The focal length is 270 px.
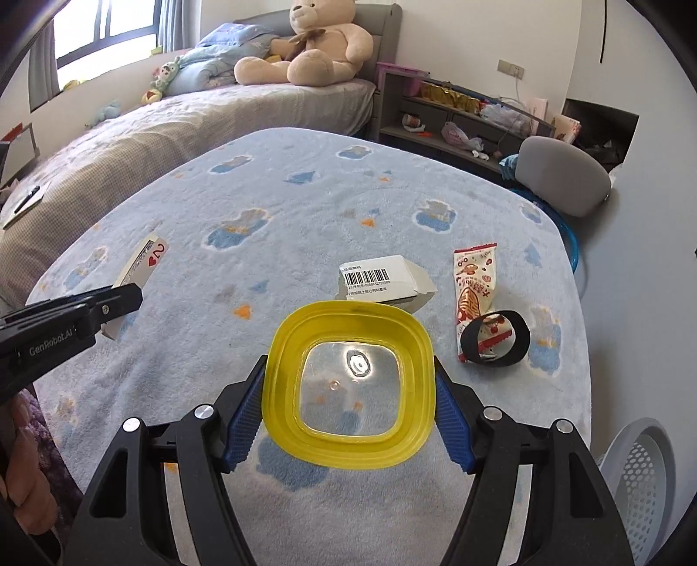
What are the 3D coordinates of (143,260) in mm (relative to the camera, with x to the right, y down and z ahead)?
(-147, -23, 149)

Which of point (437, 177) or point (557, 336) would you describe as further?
point (437, 177)

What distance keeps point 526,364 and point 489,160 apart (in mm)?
1195

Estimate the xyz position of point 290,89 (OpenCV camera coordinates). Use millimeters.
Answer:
(-225, -778, 791)

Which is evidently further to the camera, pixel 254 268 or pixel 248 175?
pixel 248 175

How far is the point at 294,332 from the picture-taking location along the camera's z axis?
117 mm

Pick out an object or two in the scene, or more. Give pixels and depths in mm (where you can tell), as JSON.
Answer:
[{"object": "snack wrapper", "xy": [473, 288], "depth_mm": 222}, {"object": "torn white box", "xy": [384, 283], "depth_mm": 136}, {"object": "black band", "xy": [497, 340]}]

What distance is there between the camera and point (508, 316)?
0.18 metres

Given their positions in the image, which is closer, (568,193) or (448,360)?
(448,360)

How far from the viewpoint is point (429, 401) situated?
96mm

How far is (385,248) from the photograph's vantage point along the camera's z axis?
27.4 centimetres

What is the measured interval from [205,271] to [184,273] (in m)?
0.02

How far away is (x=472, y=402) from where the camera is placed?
0.264 ft

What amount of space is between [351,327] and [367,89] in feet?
5.01

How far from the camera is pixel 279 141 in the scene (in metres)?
0.48

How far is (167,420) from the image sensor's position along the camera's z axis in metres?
0.14

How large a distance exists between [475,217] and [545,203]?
0.68 meters

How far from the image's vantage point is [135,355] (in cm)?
16.3
